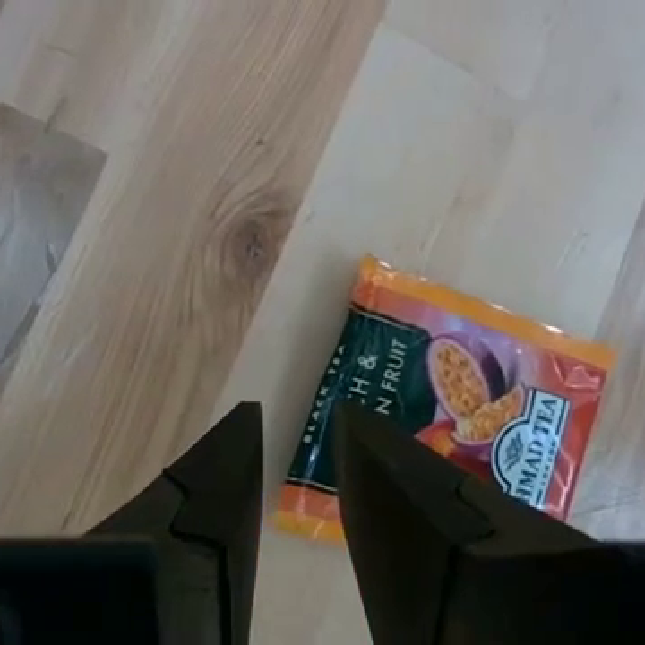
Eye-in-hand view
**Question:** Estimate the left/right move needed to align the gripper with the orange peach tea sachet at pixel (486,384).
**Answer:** 1.9 inches to the right

